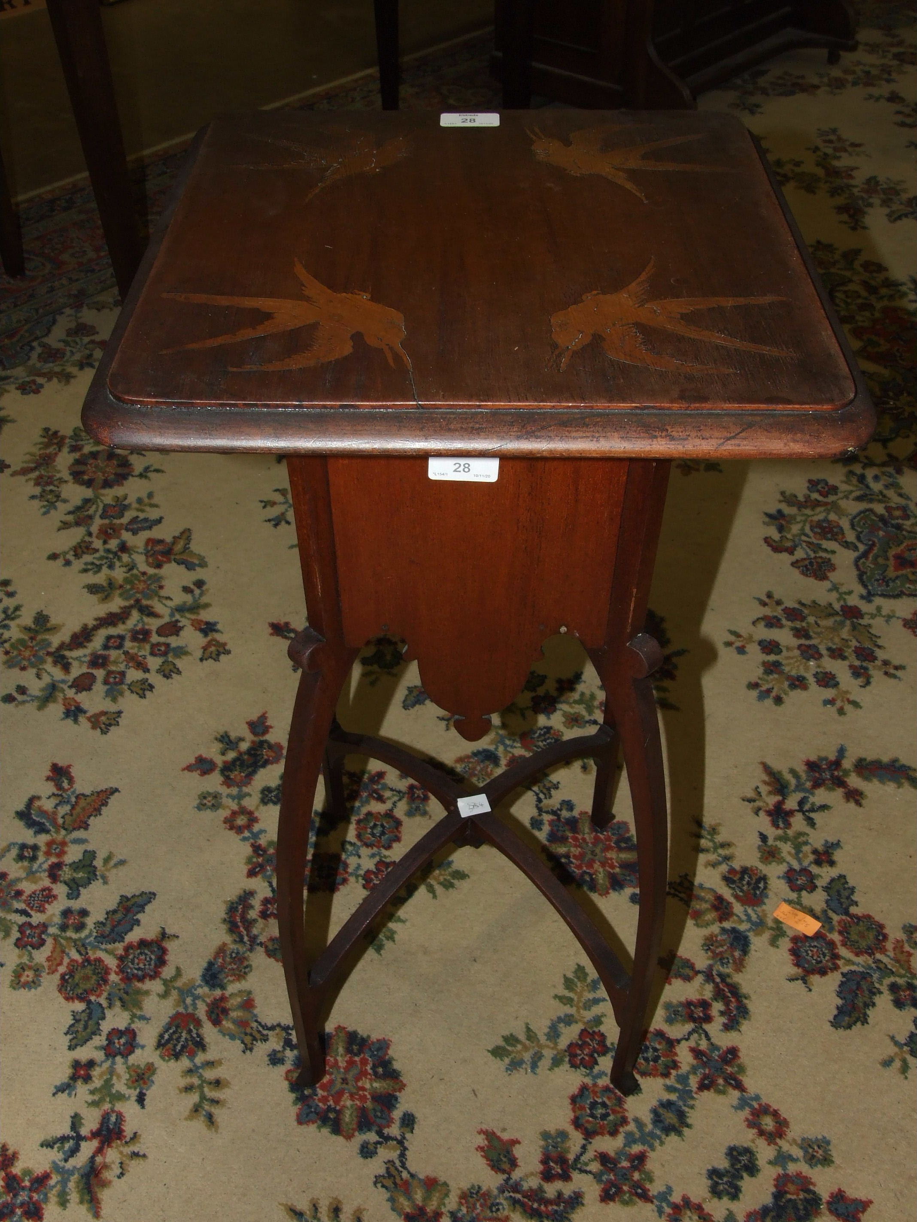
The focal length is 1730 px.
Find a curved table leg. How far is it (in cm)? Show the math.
Location: (296, 830)
Opposite edges: (300, 1079), (311, 632)
Size in the image = √((311 − 300)² + (1079 − 632)²) = 447 px
True size ≈ 31.0 cm
Distance from the camera = focal length × true size ÷ size in the image = 1730 × 31.0 ÷ 447 = 120.0 cm
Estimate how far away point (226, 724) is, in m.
1.675
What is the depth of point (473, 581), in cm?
116.6
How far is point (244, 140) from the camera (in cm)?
126.0
